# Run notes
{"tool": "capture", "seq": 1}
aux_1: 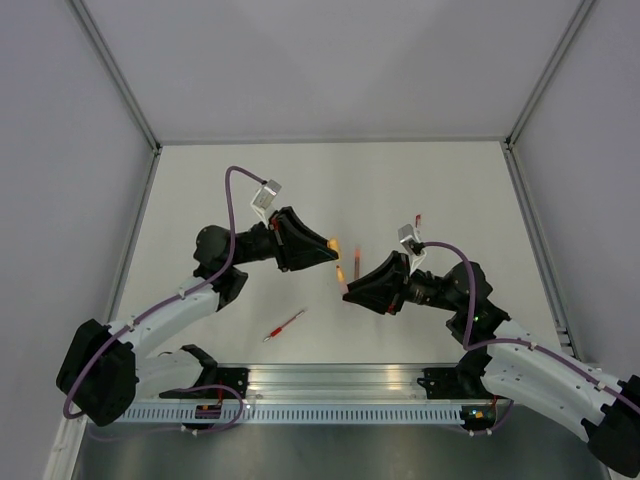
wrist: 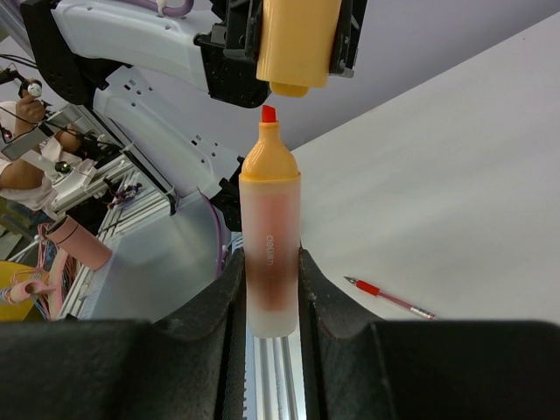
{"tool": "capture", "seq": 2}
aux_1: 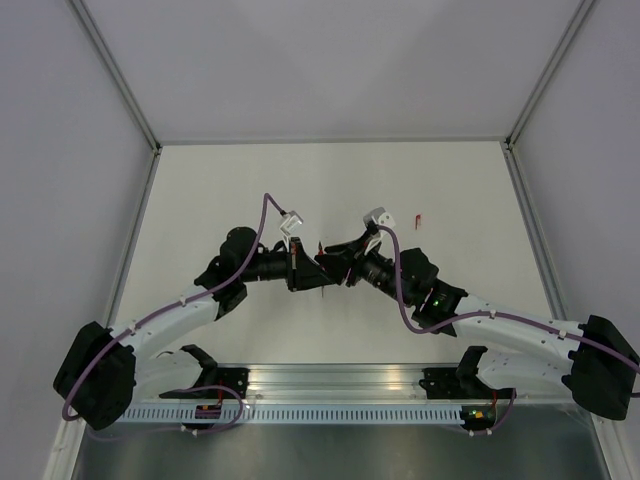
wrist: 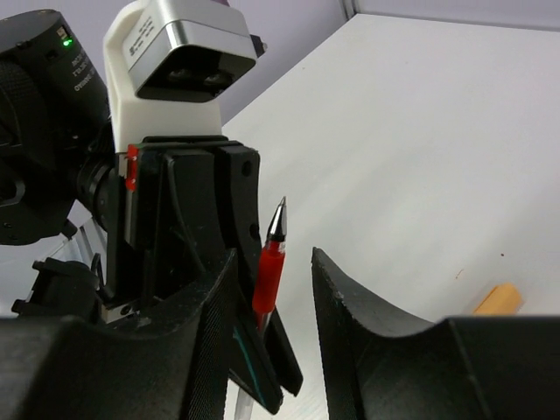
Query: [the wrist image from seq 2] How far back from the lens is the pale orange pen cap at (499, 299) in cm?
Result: Somewhere near 30.0 cm.
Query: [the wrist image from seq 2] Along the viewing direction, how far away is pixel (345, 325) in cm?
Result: It's about 7.6 cm away.
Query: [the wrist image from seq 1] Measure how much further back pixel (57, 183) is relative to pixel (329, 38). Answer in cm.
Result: Pixel (57, 183) sits 122.4 cm further back.
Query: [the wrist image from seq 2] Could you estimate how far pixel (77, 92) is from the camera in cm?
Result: Close to 18.1 cm.
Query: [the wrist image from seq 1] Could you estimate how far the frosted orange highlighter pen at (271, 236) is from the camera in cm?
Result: Somewhere near 13.3 cm.
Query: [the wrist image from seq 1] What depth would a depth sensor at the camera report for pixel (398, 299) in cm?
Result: It's 39.4 cm away.
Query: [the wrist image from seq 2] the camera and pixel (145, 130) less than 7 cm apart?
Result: Nope
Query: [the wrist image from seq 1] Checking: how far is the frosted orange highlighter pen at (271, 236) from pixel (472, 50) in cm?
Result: ~79.2 cm
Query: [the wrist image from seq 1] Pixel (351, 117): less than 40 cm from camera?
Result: Nope
